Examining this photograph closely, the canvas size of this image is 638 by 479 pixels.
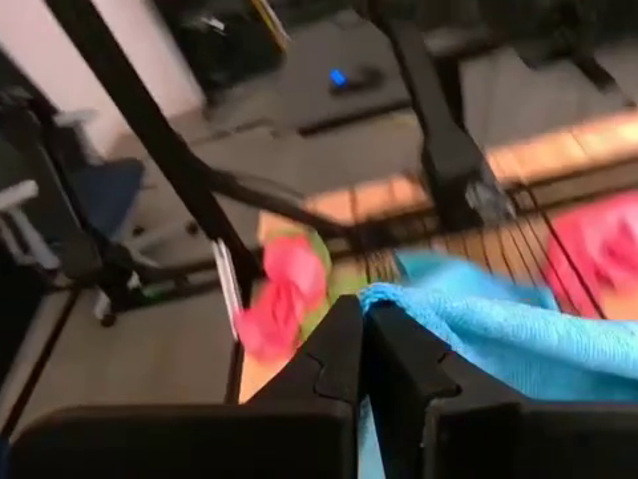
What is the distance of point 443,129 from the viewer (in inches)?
23.59

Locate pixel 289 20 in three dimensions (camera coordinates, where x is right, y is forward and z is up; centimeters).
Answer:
(-22.8, 328.3, 166.7)

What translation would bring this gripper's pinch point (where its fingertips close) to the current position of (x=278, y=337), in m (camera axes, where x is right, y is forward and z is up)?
(-0.073, 0.543, -0.129)

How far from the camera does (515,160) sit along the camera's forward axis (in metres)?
0.770

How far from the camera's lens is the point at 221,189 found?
63.8 cm

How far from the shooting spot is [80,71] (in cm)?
269.6

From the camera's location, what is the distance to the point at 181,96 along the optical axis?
3.568 metres

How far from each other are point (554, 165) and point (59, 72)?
2807 millimetres

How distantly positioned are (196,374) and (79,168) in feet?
4.464

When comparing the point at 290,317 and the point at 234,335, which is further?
the point at 234,335

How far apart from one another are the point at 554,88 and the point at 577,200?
2.027 m

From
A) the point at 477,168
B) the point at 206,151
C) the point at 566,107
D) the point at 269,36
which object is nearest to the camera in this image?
the point at 477,168

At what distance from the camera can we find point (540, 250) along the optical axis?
627 millimetres

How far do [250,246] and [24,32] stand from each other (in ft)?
8.171

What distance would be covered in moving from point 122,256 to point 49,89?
2260mm

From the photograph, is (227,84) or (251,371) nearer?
(251,371)

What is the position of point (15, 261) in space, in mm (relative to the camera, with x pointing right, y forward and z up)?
(-1442, 2049, -104)

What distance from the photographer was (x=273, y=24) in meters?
3.286

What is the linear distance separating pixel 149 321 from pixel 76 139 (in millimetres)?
1076

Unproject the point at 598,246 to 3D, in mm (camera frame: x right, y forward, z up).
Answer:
(373, 566, -10)

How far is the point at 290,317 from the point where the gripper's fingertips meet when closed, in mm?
551

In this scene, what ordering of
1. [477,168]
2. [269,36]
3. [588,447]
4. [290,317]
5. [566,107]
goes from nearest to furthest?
[588,447], [477,168], [290,317], [566,107], [269,36]

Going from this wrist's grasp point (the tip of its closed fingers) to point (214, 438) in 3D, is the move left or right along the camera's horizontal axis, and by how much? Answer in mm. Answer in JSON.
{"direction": "left", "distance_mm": 21}

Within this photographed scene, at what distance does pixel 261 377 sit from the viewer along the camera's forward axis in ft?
2.094

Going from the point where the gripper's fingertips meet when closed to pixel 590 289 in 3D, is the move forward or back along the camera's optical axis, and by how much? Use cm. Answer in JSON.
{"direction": "forward", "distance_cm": 44.2}

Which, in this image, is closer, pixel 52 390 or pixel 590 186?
pixel 590 186

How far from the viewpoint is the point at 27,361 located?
7.112 ft
